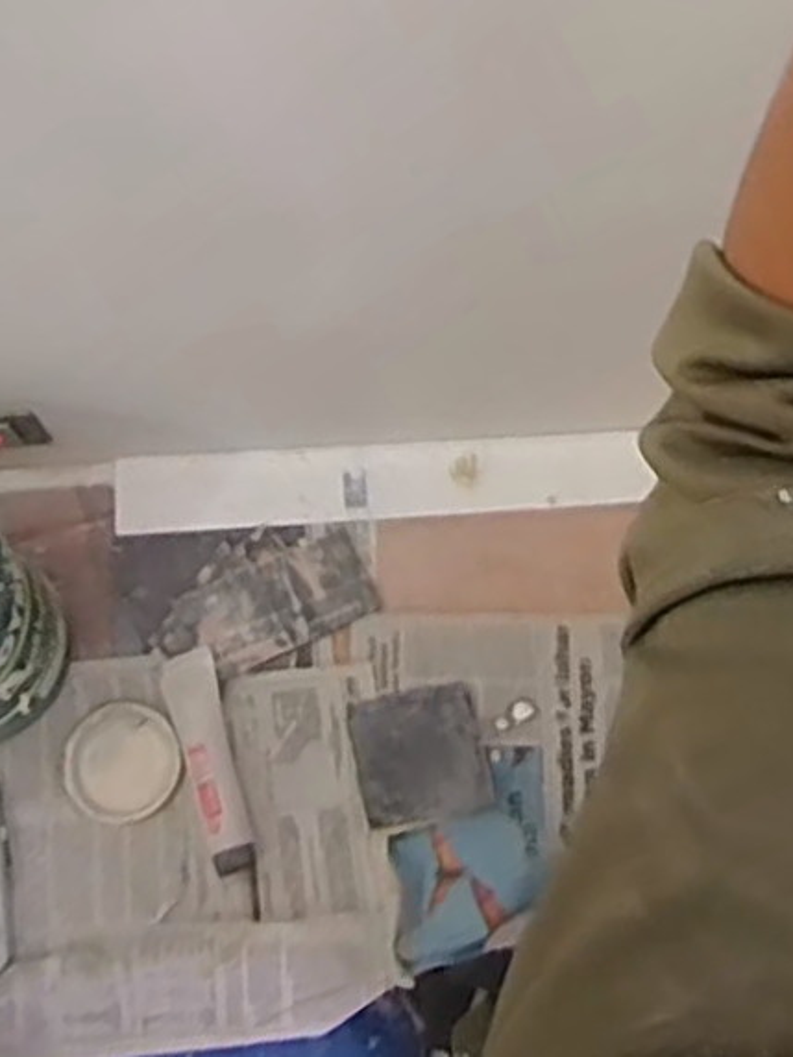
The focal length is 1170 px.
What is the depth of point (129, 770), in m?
0.936
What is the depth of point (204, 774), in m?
0.915
